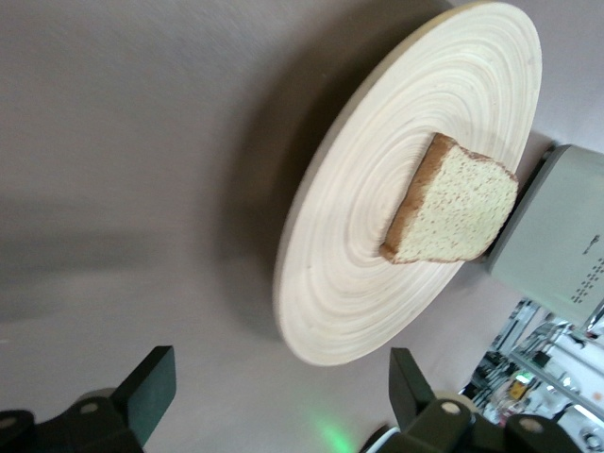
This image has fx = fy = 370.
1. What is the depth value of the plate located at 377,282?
Approximately 348 millimeters.
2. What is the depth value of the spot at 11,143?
Approximately 132 millimeters.
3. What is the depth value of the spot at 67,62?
Approximately 131 millimeters.
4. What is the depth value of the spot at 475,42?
Approximately 231 millimeters.
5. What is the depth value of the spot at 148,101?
Approximately 155 millimeters.
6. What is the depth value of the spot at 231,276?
Approximately 240 millimeters.
